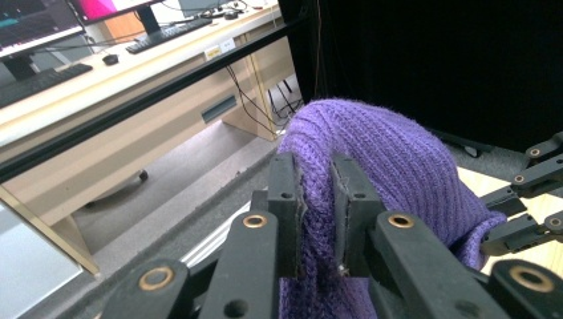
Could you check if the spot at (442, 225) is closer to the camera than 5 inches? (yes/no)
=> no
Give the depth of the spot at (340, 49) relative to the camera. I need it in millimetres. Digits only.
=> 1564
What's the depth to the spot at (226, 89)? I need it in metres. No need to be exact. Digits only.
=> 1.51
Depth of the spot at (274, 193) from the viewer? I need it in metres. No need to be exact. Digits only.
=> 0.08
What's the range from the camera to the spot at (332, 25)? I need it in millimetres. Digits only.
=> 1426
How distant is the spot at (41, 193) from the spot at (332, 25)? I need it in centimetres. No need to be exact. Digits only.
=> 144
